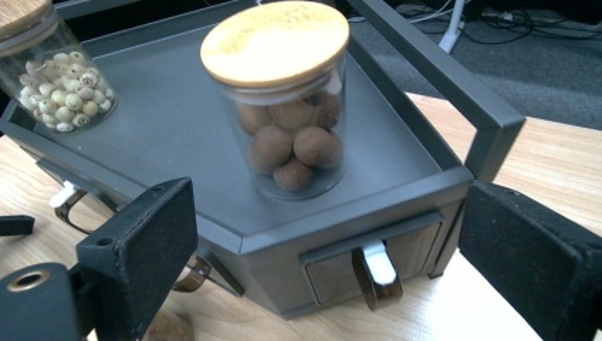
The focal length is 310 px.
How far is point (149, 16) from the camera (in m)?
0.36
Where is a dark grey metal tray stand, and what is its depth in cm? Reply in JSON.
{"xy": [278, 246], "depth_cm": 15.8}
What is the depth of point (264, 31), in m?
0.15
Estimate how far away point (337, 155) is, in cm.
18.0
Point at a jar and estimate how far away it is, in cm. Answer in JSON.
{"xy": [273, 50], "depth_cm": 13.7}
